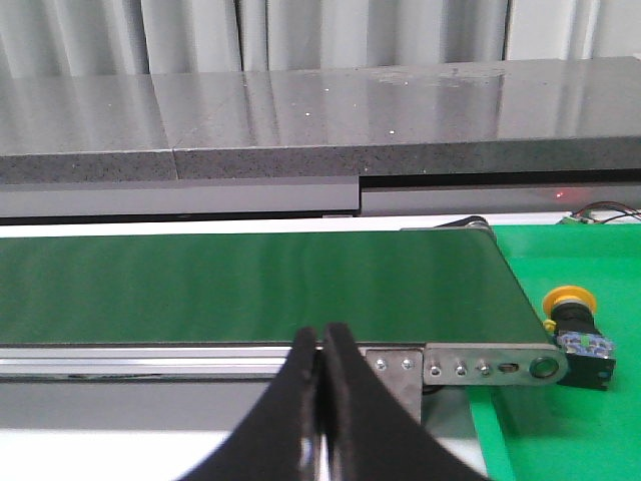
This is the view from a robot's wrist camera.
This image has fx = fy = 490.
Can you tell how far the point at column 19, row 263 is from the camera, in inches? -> Estimated at 16.1 inches.
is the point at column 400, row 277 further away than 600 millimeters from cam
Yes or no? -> No.
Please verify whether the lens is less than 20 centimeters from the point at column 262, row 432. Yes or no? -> Yes.
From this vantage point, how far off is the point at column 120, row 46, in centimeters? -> 116.0 centimeters, roughly.
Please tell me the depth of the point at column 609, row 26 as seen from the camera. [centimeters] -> The point at column 609, row 26 sits about 108.0 centimeters away.
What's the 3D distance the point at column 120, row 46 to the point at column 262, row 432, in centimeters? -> About 126.3 centimeters apart.
